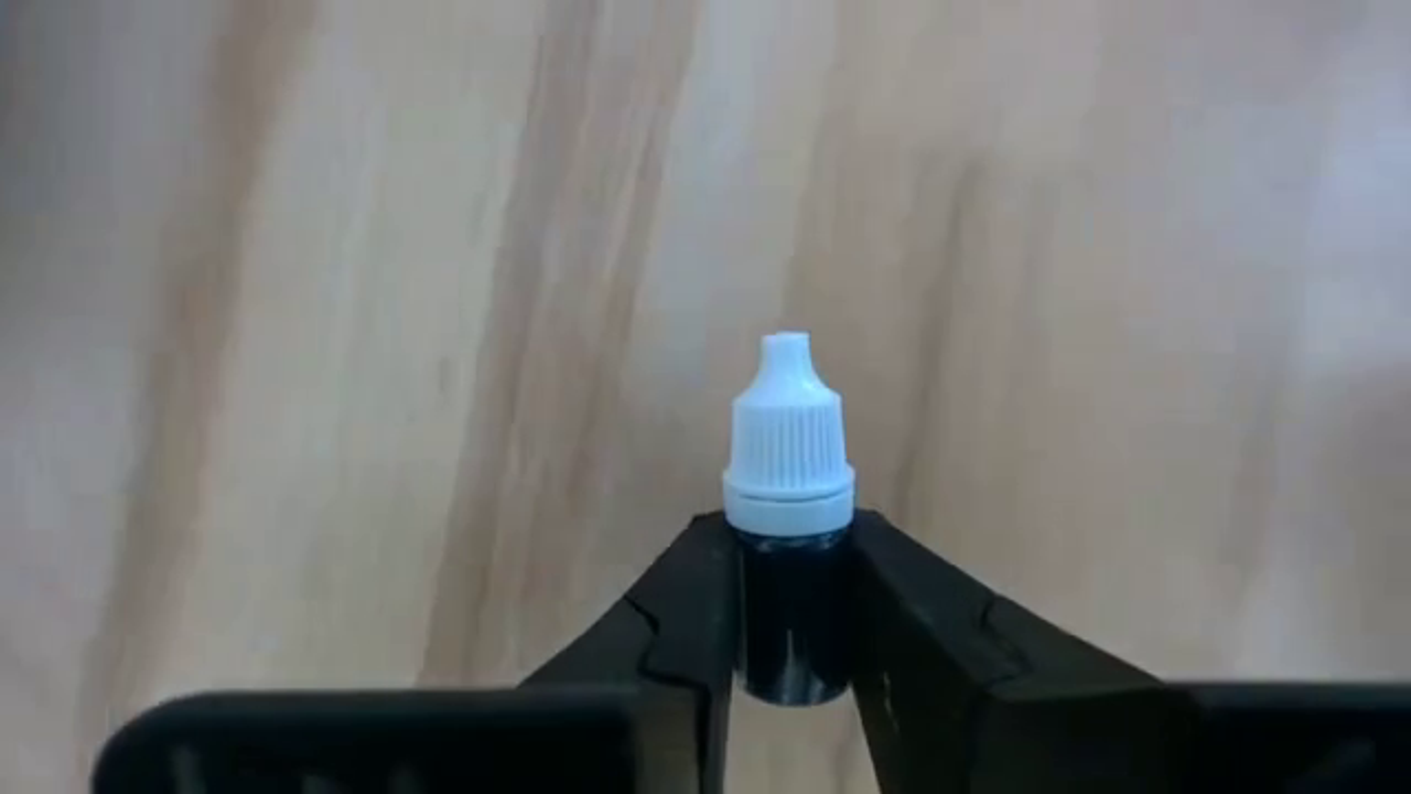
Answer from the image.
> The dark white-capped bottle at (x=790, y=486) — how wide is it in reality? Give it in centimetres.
1.6
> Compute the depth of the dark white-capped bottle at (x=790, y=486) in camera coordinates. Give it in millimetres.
90
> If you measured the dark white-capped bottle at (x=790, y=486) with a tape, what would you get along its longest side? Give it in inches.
1.9
